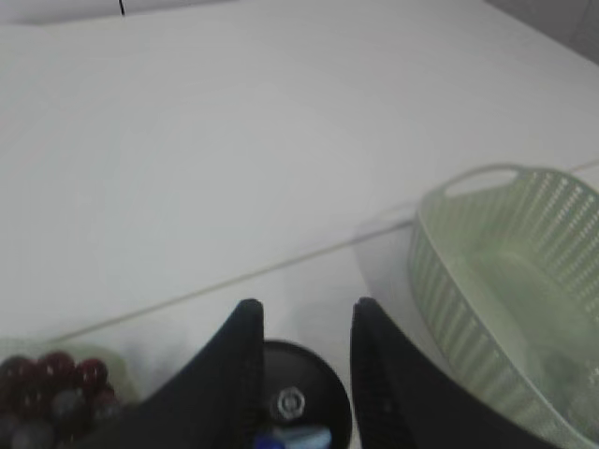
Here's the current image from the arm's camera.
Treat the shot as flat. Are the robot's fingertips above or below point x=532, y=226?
Below.

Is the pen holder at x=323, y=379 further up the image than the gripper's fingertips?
No.

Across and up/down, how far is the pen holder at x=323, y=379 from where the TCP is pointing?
Right 0.4 inches / down 3.7 inches.

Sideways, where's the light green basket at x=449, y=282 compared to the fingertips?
Right 3.7 inches.

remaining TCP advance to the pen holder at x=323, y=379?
About 3.5 inches.

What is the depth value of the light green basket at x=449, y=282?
About 11.7 inches.

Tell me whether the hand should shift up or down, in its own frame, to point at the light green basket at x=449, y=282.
Down.

